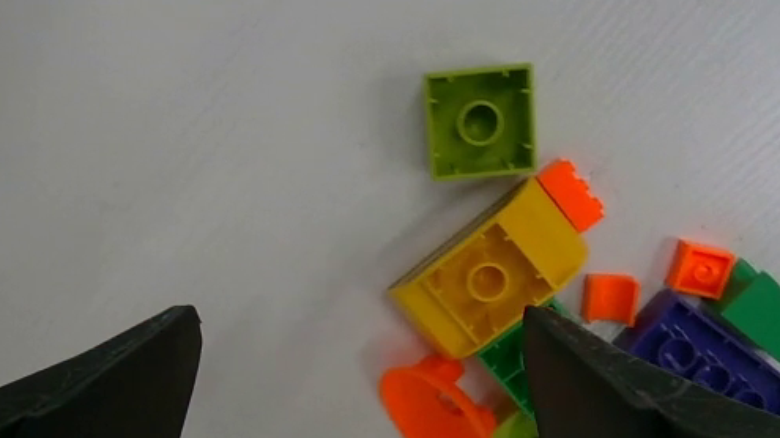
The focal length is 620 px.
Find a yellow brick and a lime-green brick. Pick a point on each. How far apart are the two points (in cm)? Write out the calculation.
Yellow brick: pixel (519, 252), depth ≈ 20.0 cm
Lime-green brick: pixel (479, 109), depth ≈ 18.9 cm
Gap in the image plane ≈ 4.6 cm
Depth gap = 20.0 - 18.9 = 1.1 cm
Distance = sqrt(gap in the image plane^2 + depth gap^2) = sqrt(4.6^2 + 1.1^2) = 4.7 cm
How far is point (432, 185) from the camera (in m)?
0.213
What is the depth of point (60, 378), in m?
0.098
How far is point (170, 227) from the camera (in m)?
0.225
